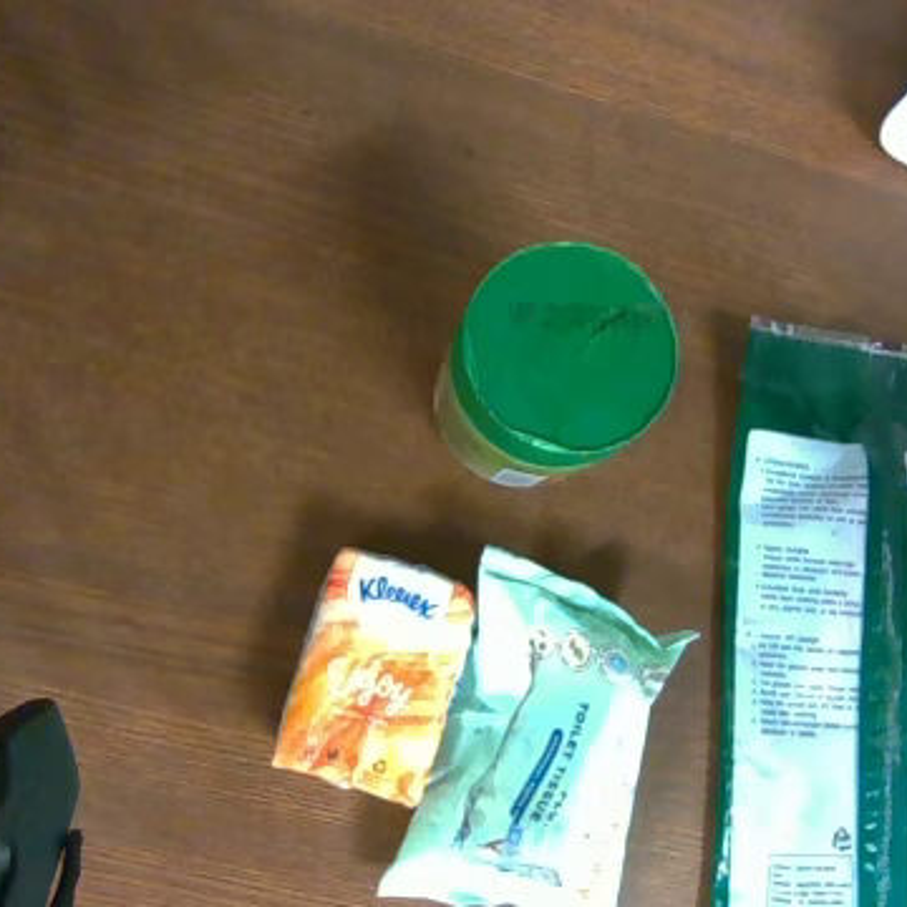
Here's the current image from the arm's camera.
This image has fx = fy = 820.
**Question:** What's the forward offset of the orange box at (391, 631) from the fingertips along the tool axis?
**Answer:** Approximately 15.1 centimeters.

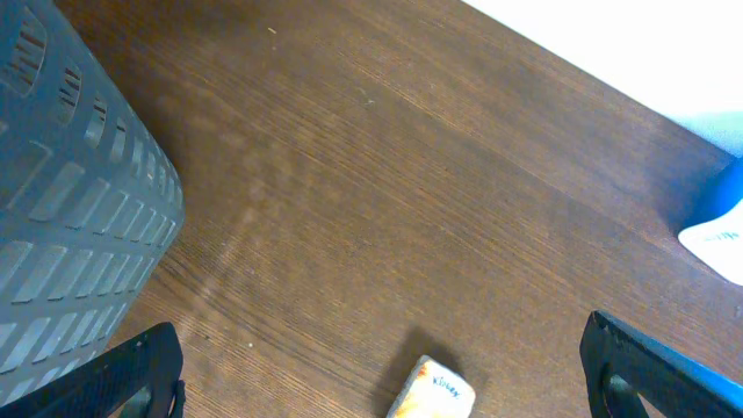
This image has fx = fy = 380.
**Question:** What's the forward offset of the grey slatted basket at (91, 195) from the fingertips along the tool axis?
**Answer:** Approximately 9.3 centimeters.

